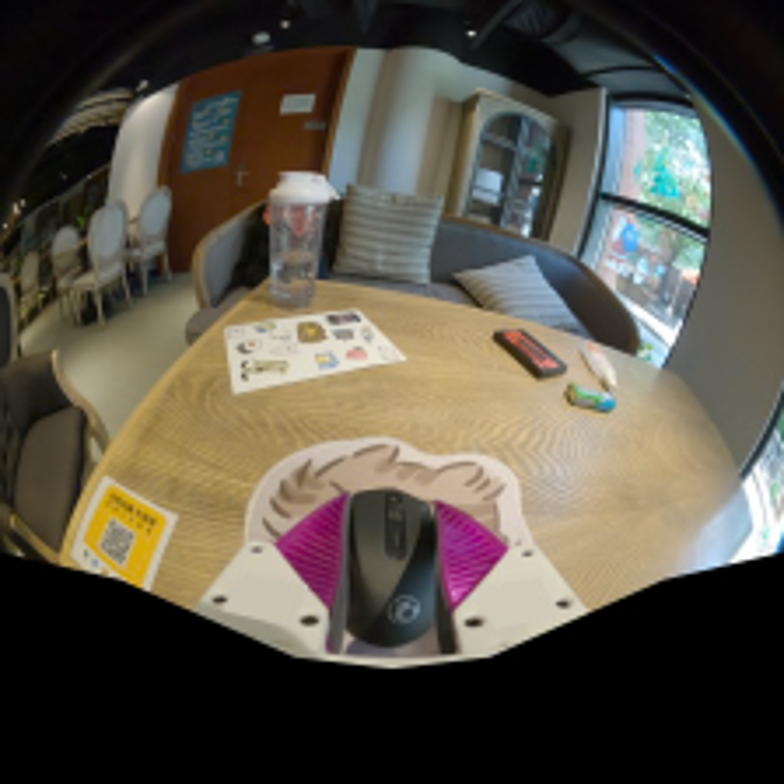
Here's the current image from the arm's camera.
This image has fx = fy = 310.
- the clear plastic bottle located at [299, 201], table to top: 20.8 centimetres
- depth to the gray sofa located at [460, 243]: 127.9 centimetres
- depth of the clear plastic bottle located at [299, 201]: 35.5 centimetres
